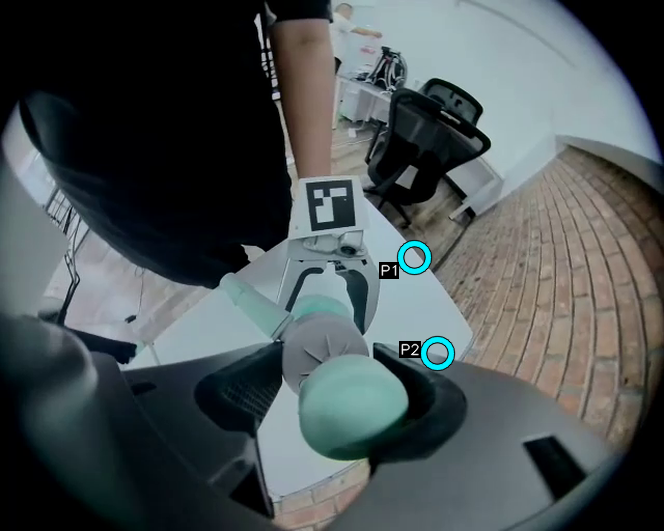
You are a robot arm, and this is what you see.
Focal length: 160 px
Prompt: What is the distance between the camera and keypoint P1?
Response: 42.8 cm

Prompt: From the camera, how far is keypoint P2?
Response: 35.2 cm

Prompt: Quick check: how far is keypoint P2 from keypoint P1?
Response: 28.2 cm

